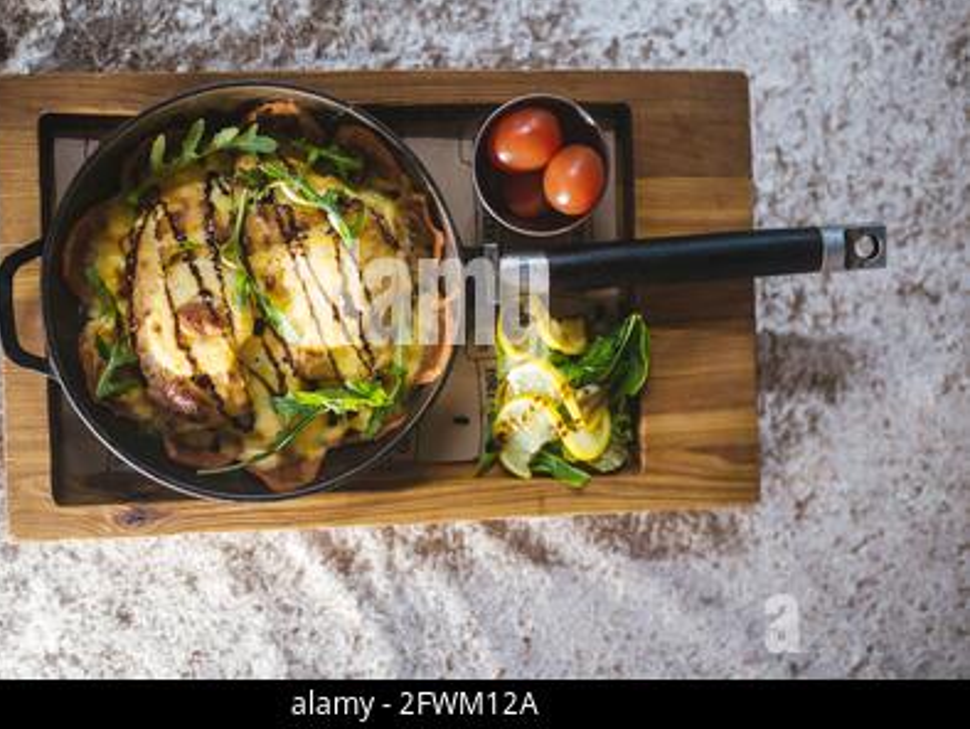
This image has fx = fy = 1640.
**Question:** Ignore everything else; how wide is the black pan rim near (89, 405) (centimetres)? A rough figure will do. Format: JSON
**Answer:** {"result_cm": 19}

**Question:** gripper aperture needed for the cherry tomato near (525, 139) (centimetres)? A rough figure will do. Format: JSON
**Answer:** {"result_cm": 3}

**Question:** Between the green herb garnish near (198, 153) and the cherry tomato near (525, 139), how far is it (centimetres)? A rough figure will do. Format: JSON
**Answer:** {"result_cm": 16}

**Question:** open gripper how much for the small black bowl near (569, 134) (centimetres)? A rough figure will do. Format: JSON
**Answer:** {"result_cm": 7}

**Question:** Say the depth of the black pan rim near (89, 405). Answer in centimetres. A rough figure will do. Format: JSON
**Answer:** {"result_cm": 76}

